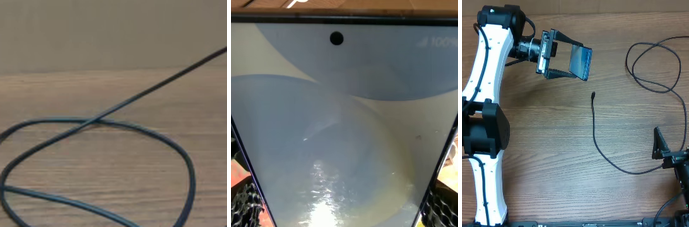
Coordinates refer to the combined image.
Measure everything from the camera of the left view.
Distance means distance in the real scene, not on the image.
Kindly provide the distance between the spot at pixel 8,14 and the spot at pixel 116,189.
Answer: 0.303 metres
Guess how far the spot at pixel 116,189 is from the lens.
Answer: 0.414 metres
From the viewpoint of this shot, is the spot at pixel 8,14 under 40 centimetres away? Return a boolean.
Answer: false
